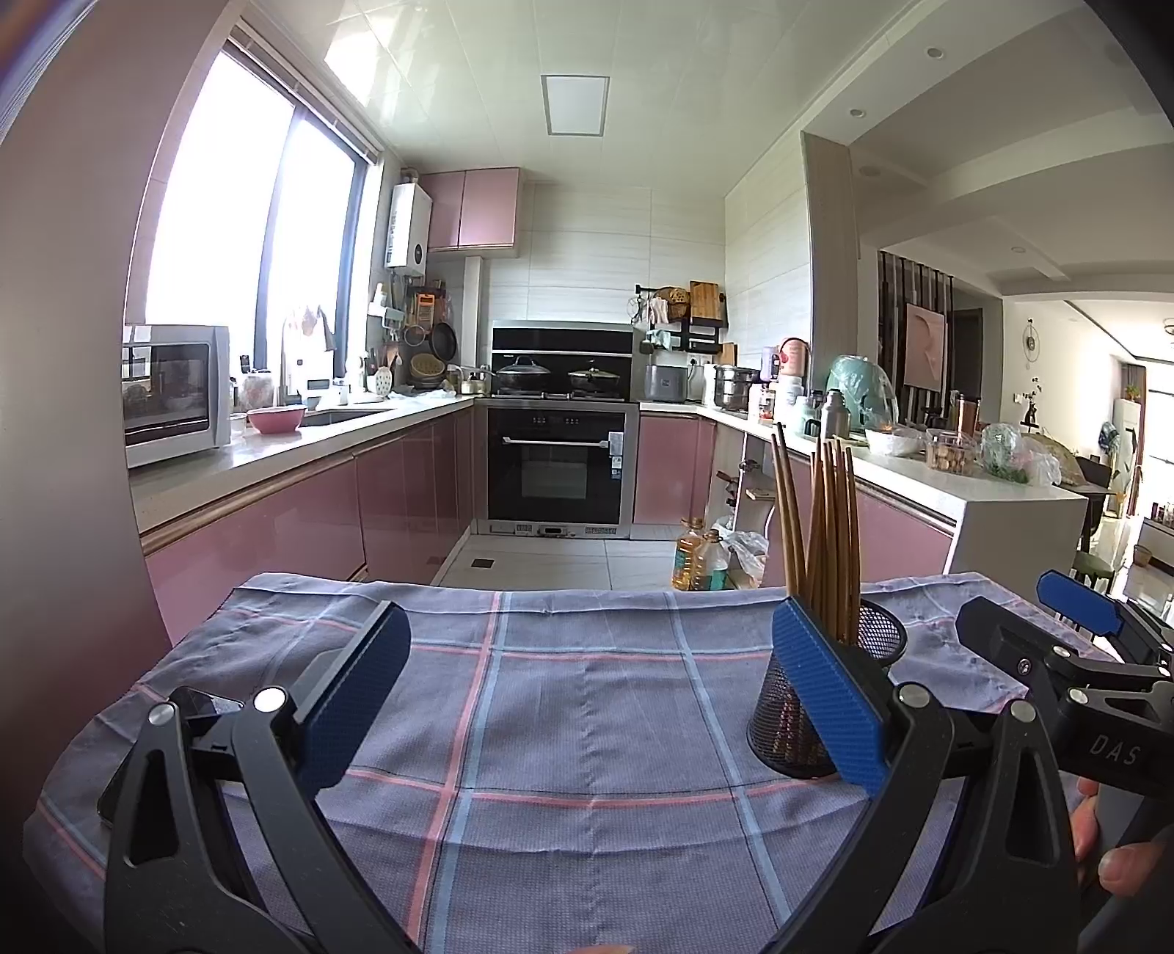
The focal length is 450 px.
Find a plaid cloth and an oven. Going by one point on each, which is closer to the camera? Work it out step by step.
Plaid cloth: at (556, 780), depth ≈ 22.1 cm
Oven: at (560, 461), depth ≈ 246.6 cm
Comparison: 22.1 < 246.6
Closer to the camera: plaid cloth
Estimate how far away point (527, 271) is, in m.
2.740
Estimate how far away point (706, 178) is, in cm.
235.8
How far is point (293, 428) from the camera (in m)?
0.973
